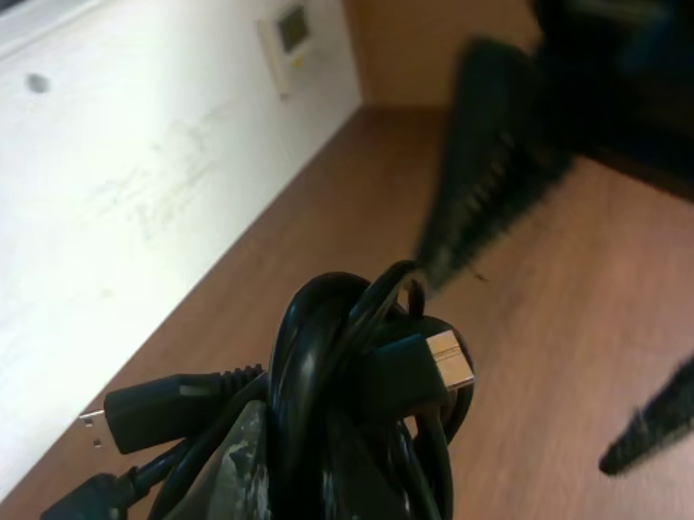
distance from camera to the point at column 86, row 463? 50.6 cm
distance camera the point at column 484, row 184 15.7 cm
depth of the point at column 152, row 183 58.9 cm
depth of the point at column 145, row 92 55.5 cm
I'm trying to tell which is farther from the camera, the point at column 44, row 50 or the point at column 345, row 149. the point at column 345, row 149
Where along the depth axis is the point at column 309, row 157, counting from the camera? 87.0 cm
